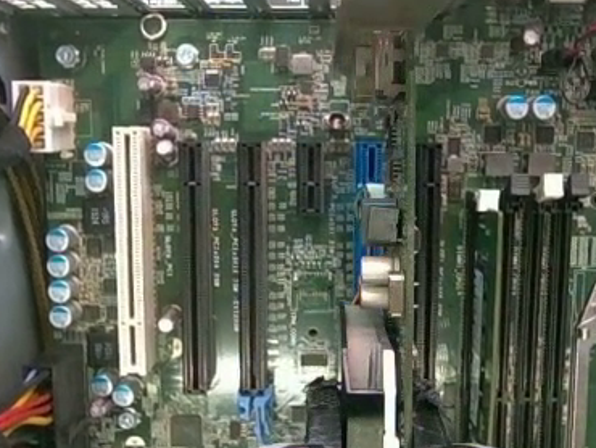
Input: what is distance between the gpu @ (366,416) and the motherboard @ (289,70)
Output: ~13.2 centimetres
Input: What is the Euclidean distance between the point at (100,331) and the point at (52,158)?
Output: ~6.4 centimetres
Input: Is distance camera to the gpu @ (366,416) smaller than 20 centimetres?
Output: yes
